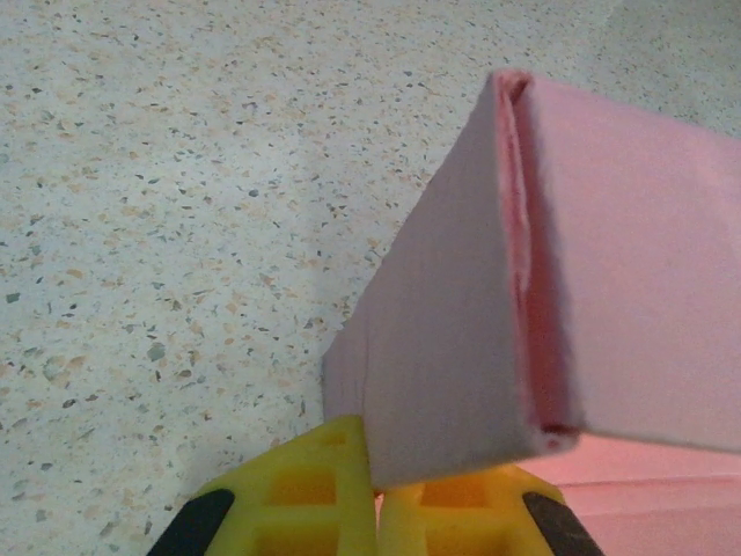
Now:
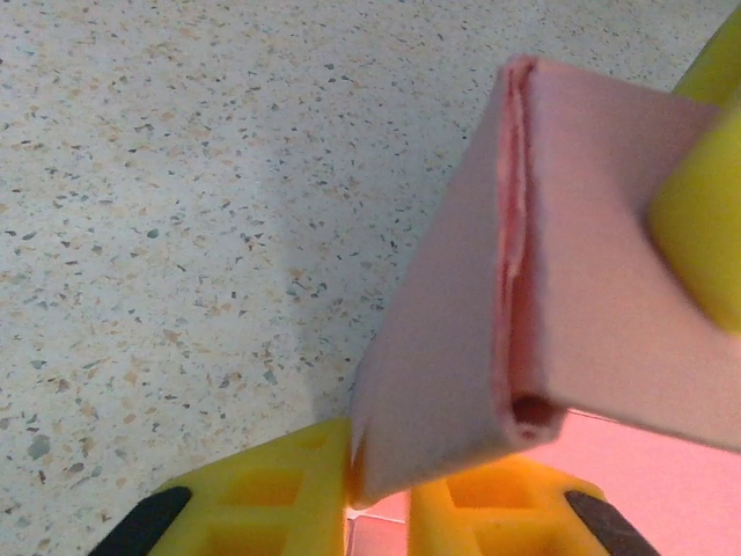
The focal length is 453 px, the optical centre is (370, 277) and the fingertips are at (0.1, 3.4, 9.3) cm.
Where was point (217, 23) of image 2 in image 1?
[312, 26]
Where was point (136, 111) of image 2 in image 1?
[243, 90]
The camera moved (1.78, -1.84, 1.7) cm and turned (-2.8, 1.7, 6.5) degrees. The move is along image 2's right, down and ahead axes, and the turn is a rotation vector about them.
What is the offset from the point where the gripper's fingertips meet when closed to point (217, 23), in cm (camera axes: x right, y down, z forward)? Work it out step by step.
In image 1: (312, 26)
Lens distortion: small
Corrected for the turn = (312, 26) rotated by (2.8, -1.7, -6.5) degrees = (266, 4)
Shift in x = 266 - 217 = 49 px
Pixels from centre = 266 - 370 = -104 px
Depth = (focal length * move right - pixels from centre * move ahead) / shift = (453 * 1.78 - (-104) * 1.7) / 49 = (806.34 - (-176.8)) / 49 = 983.14 / 49 = 20.1 cm
Right of the camera ≈ -6.9 cm
Down from the camera ≈ -11.4 cm
Offset = (right, down, depth) - fingertips = (-6.9, -11.4, 20.1) - (0.1, 3.4, 9.3) = (-7.0, -14.8, 10.8) cm
Would the fingertips close on that exact spot? no
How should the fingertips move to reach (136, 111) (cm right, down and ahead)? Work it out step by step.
In image 1: (243, 90)
Lens distortion: small
Corrected for the turn = (243, 90) rotated by (2.8, -1.7, -6.5) degrees = (203, 79)
Shift in x = 203 - 136 = 67 px
Pixels from centre = 203 - 370 = -167 px
Depth = (focal length * move right - pixels from centre * move ahead) / shift = (453 * 1.78 - (-167) * 1.7) / 67 = (806.34 - (-283.9)) / 67 = 1090.24 / 67 = 16.3 cm
Right of the camera ≈ -8.6 cm
Down from the camera ≈ -6.0 cm
Offset = (right, down, depth) - fingertips = (-8.6, -6.0, 16.3) - (0.1, 3.4, 9.3) = (-8.7, -9.4, 7.0) cm
Would the fingertips close on that exact spot? no
